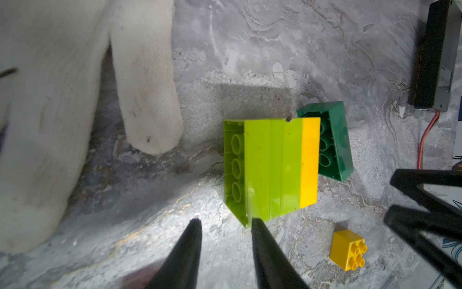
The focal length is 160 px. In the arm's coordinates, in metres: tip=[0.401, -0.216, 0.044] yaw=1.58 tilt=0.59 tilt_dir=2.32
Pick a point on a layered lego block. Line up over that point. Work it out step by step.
Layered lego block: pixel (272, 148)
Going straight down, the gripper lands at: (209, 205)
Gap right in the image ≈ 0.026 m
Gap up in the image ≈ 0.043 m
Image right, in the arm's axes = (cos(yaw), sin(yaw)) = (cos(1.58), sin(1.58)) = (-0.009, 1.000)
Image up, in the arm's axes = (-sin(yaw), cos(yaw)) = (-1.000, -0.009)
Move = gap right * image right + gap up * image up = 0.026 * (-0.009, 1.000) + 0.043 * (-1.000, -0.009) = (-0.043, 0.026) m
Target = tip + move = (0.401, -0.216) + (-0.043, 0.026) = (0.358, -0.190) m
Length of the move = sqrt((-0.043)^2 + 0.026^2) = 0.050 m
Lined up before moving (within 0.02 m)? 0.050 >= 0.02, so no
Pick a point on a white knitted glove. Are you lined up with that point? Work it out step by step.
White knitted glove: pixel (56, 35)
Going straight down, the gripper lands at: (209, 205)
Gap right in the image ≈ -0.075 m
Gap up in the image ≈ 0.096 m
Image right, in the arm's axes = (cos(yaw), sin(yaw)) = (cos(1.58), sin(1.58)) = (-0.009, 1.000)
Image up, in the arm's axes = (-sin(yaw), cos(yaw)) = (-1.000, -0.009)
Move = gap right * image right + gap up * image up = -0.075 * (-0.009, 1.000) + 0.096 * (-1.000, -0.009) = (-0.095, -0.076) m
Target = tip + move = (0.401, -0.216) + (-0.095, -0.076) = (0.306, -0.292) m
Length of the move = sqrt((-0.095)^2 + (-0.076)^2) = 0.122 m
Lined up (within 0.02 m)? 0.122 >= 0.02, so no
